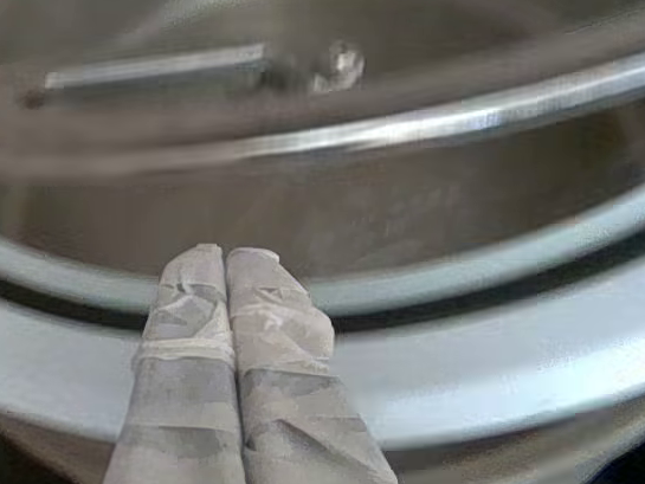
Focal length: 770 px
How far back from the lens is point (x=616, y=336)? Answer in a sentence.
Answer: From the lens, point (x=616, y=336) is about 155 mm away.
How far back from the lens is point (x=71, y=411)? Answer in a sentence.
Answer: From the lens, point (x=71, y=411) is about 149 mm away.
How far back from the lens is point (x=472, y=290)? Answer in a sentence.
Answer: From the lens, point (x=472, y=290) is about 165 mm away.
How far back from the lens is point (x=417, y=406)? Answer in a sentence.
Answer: From the lens, point (x=417, y=406) is about 147 mm away.
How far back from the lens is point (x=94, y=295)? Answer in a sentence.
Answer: From the lens, point (x=94, y=295) is about 166 mm away.
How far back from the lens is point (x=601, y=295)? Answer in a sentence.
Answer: From the lens, point (x=601, y=295) is about 161 mm away.
